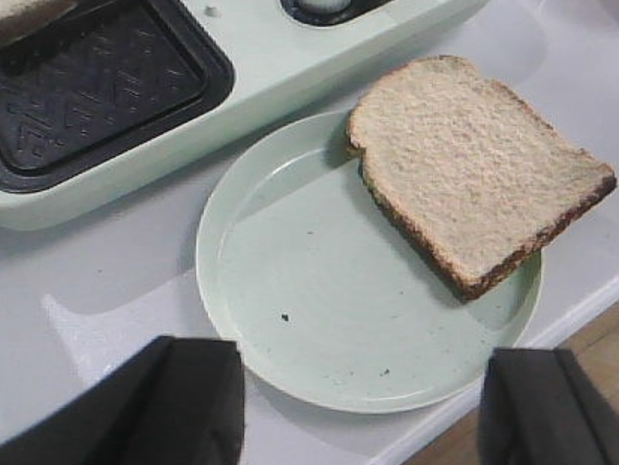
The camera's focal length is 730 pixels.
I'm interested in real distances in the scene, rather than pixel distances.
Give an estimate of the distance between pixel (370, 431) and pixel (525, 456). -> 28.4 centimeters.
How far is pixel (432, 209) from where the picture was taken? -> 39.6 centimeters.
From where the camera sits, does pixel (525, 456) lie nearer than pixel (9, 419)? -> Yes.
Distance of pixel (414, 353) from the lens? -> 37.7 centimeters.
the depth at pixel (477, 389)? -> 36.4 centimeters.
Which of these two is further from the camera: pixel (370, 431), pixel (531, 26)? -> Pixel (531, 26).
